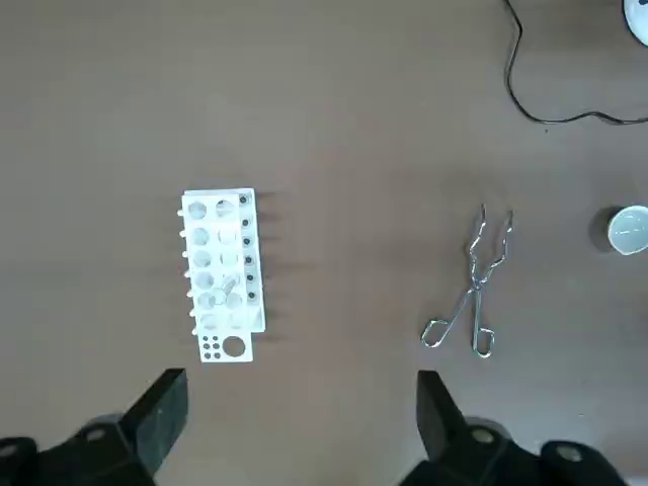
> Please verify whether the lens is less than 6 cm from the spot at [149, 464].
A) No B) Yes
A
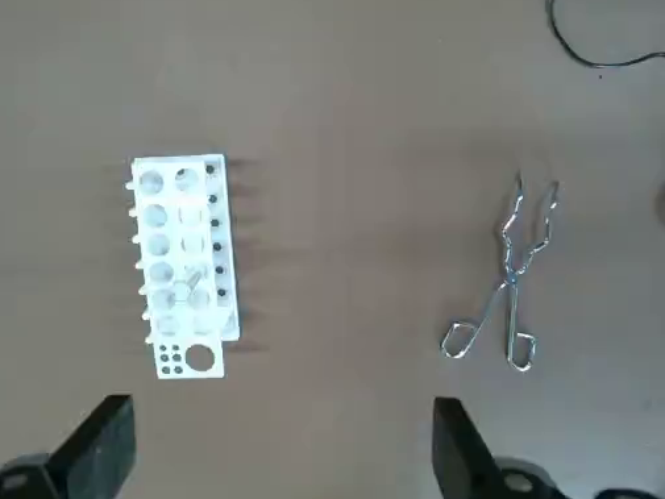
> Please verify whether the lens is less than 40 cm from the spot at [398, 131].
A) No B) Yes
A
